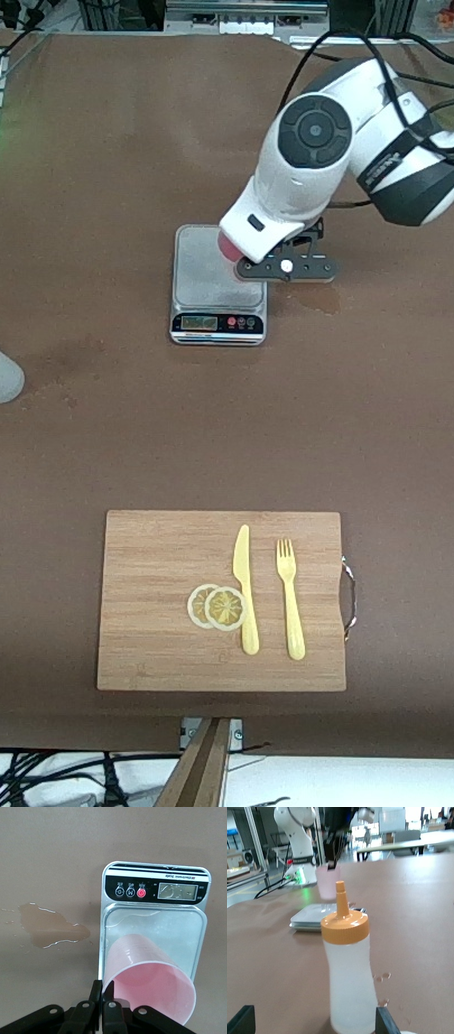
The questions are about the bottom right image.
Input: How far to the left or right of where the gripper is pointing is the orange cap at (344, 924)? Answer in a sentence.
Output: Lining my fingers up with the orange cap at (344, 924) takes a sideways move of 1.0 in to the right.
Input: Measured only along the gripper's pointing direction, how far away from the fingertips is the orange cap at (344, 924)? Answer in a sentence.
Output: For the fingertips to be even with the orange cap at (344, 924), the arm must advance 2.1 in.
